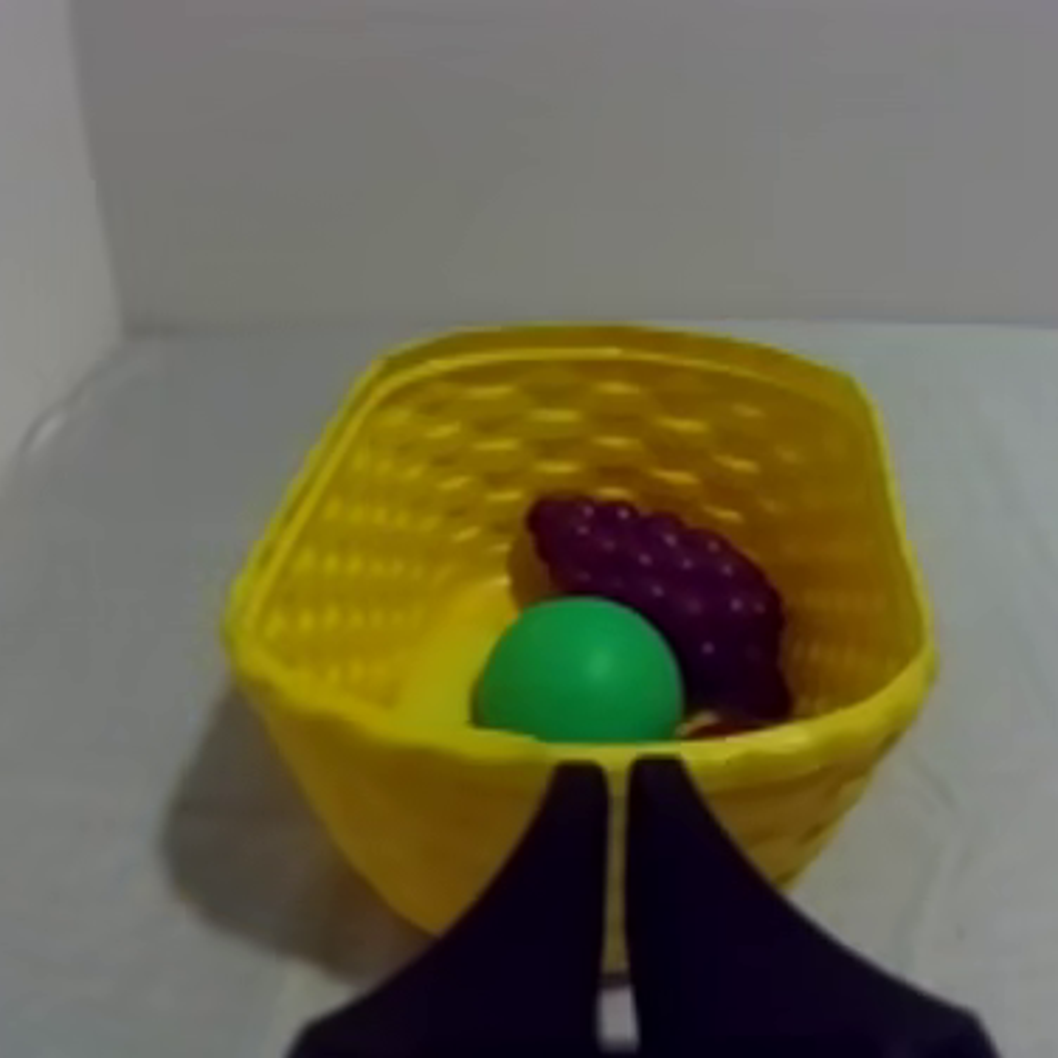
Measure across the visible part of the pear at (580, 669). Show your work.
Actual size ≈ 6.6 cm
Opposite edges: (482, 669), (679, 669)
Apparent size = 679 − 482 = 197 px
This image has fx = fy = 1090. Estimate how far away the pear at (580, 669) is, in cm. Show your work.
Distance from the camera = focal length × actual size / apparent size = 1090 × 6.6 / 197 = 36.5 cm
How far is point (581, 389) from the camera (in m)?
0.45
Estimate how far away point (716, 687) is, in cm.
40.2
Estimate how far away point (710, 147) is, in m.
0.67
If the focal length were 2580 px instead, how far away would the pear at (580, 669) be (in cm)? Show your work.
Distance from the camera = focal length × actual size / apparent size = 2580 × 6.6 / 197 = 86.4 cm
